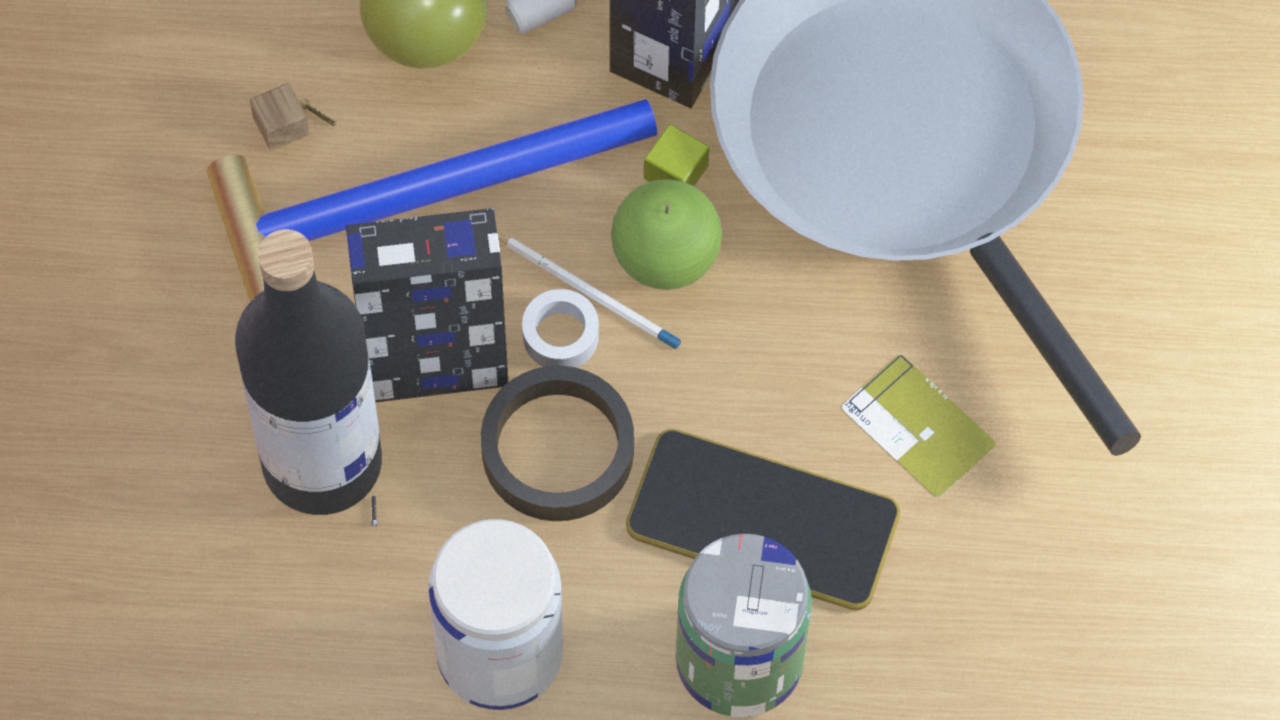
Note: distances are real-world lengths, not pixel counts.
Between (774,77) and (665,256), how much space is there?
178mm

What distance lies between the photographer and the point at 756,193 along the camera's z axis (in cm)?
244.6

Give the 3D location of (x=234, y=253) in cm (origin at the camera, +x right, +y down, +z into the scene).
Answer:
(-25.8, -6.8, 245.9)

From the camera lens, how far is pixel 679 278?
2429 millimetres

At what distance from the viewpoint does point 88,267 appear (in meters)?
2.471

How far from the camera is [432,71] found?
2.530 meters

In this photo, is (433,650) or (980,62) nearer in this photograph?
(433,650)

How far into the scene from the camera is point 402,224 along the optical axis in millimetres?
2285

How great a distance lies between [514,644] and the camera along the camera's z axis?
224.7 centimetres

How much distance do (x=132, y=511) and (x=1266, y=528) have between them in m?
0.707

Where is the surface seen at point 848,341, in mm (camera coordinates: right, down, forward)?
(133, -12, 2454)

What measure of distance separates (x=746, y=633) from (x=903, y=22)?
1.627 ft

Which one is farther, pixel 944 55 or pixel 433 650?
pixel 944 55

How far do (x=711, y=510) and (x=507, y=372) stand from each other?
0.508 feet

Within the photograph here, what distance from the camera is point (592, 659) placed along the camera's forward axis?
236.7 cm

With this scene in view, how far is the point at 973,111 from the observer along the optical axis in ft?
8.257

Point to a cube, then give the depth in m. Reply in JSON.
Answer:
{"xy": [279, 116], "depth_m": 2.484}
